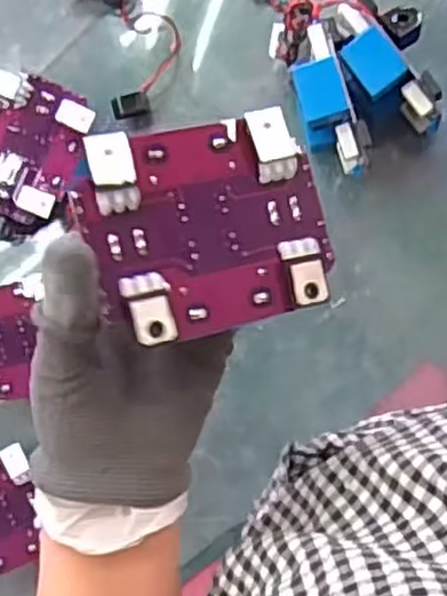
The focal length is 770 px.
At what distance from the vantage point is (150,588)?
32.3cm

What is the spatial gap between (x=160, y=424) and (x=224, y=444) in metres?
0.236

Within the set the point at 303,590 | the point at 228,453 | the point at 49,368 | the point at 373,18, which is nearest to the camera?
the point at 303,590

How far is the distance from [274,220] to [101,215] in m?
0.071

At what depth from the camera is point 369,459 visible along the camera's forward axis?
1.027ft

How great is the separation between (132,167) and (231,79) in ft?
1.015

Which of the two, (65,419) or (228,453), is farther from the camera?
(228,453)

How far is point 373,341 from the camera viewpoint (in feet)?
1.797

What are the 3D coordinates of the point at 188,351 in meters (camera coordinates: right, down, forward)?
(-0.015, 0.024, 0.334)

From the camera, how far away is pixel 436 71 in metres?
0.551

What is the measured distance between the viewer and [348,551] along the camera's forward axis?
0.851 feet

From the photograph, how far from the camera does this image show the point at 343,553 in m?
0.260

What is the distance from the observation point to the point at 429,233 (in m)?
0.553

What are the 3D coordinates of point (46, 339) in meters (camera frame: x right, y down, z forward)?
(-0.069, 0.016, 0.297)

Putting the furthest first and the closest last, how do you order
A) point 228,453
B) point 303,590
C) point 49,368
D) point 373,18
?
point 228,453 > point 373,18 > point 49,368 > point 303,590

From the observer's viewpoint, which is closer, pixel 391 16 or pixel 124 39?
pixel 391 16

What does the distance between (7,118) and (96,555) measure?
1.177ft

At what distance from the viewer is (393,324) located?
21.63 inches

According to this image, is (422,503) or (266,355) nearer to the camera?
(422,503)

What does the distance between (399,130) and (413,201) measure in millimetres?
51

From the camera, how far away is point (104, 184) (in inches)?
11.39

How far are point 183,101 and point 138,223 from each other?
0.303 m

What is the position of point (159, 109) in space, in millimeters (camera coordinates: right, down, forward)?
(-47, -140, 578)
